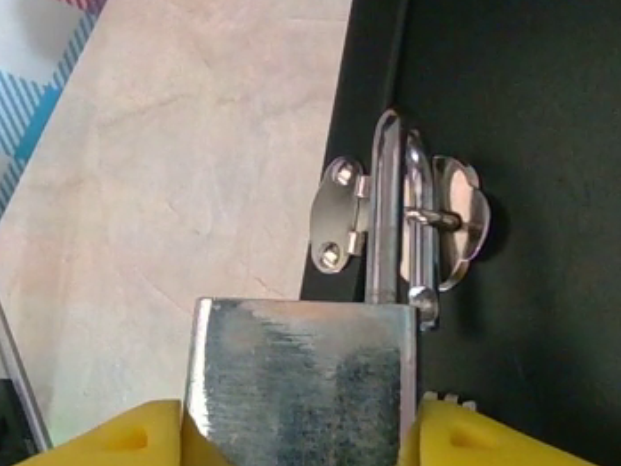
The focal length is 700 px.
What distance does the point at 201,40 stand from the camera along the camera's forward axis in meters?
0.498

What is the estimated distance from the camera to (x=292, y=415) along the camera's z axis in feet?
0.284

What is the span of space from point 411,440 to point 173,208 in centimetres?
41.8

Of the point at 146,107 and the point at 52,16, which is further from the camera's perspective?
the point at 52,16

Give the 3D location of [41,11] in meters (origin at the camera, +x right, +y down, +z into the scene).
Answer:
(-0.259, -0.214, 0.651)

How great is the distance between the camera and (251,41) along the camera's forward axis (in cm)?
45.8

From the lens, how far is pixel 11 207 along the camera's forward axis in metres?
0.670

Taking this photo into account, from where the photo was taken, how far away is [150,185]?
20.08 inches

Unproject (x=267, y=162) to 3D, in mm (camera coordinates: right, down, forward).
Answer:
(-26, -43, 426)

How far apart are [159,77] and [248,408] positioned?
478mm

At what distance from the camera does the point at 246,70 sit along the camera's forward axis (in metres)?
0.457

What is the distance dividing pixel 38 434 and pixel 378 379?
1.756ft

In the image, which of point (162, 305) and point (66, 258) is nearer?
point (162, 305)

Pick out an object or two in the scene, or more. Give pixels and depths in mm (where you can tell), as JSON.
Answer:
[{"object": "hasp", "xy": [342, 219]}, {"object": "padlock", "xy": [298, 386], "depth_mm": 87}]

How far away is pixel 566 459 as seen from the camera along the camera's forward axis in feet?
0.249

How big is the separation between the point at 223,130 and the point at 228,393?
0.387 meters

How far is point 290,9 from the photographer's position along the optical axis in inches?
17.20

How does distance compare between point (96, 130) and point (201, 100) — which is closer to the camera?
point (201, 100)
